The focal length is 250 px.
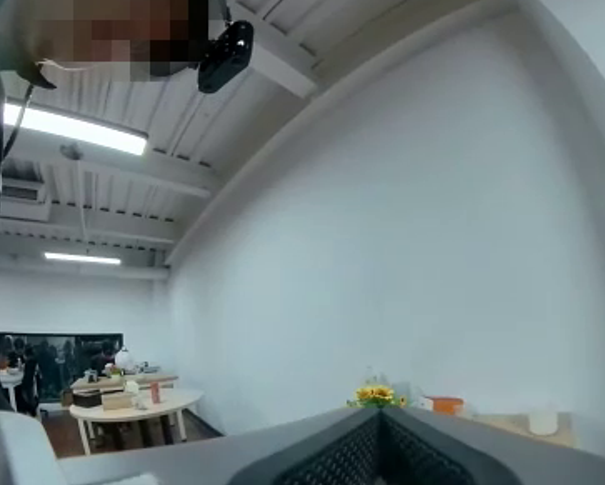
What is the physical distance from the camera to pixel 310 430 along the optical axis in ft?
0.25

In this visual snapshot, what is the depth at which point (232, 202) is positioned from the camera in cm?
231.0

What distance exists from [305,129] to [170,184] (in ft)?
4.42

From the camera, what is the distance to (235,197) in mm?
2276

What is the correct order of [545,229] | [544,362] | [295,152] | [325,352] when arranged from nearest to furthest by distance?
[544,362] < [545,229] < [325,352] < [295,152]

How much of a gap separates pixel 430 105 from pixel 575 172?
0.72 meters

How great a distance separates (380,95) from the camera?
1.29 m

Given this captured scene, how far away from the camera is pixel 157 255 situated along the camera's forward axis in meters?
3.82

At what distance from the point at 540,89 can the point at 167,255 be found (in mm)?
4105

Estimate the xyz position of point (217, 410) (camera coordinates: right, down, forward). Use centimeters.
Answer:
(-91.6, 154.8, 218.0)

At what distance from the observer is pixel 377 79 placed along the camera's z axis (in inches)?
52.52

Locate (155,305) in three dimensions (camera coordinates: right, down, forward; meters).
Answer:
(-2.428, 0.930, 4.045)

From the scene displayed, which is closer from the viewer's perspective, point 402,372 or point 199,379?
point 402,372

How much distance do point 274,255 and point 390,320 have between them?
938 mm

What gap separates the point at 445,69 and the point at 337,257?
1.11 m

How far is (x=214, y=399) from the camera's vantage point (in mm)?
2235

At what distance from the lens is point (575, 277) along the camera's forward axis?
49.0 cm

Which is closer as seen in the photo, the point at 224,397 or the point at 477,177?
the point at 477,177

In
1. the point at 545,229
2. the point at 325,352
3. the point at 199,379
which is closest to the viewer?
the point at 545,229

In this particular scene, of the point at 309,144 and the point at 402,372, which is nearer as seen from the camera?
the point at 402,372

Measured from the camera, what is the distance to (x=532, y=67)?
71.5 centimetres

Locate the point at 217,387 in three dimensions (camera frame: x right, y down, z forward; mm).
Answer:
(-862, 1290, 2184)

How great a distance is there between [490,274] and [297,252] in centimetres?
107.3
